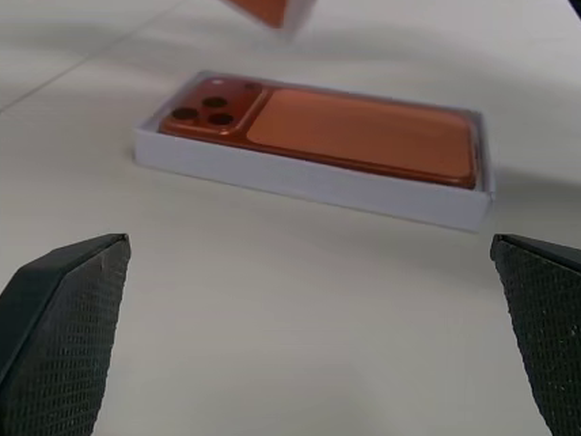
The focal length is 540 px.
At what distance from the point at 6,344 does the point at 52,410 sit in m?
0.012

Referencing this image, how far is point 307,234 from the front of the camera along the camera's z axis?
0.241 meters

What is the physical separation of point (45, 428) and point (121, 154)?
0.777 ft

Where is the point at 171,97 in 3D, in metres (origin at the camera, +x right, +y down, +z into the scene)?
(-0.067, -0.068, 0.296)

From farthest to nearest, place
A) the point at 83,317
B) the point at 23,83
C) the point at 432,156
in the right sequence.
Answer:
the point at 23,83 → the point at 432,156 → the point at 83,317

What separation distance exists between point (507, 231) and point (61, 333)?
0.742 ft

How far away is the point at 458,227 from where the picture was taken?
0.252 metres

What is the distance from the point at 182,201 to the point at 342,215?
7.7 cm

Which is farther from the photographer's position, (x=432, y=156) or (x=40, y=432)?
(x=432, y=156)

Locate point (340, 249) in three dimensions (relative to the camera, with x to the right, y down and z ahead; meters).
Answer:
(0.021, 0.014, 0.234)

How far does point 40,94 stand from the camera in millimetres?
335

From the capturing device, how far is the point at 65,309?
0.234ft

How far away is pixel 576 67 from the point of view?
1.469 feet

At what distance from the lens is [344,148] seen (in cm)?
26.4

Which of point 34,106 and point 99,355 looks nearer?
point 99,355

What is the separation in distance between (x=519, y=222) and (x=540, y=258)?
18.5cm

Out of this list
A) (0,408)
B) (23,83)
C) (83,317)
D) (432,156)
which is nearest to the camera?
(0,408)

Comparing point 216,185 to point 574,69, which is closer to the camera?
point 216,185

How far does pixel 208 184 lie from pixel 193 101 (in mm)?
53

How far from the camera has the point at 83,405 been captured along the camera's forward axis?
0.077 m

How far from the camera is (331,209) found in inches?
10.20

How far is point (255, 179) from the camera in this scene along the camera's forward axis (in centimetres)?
26.4

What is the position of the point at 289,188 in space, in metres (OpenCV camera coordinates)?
(-0.001, -0.015, 0.262)
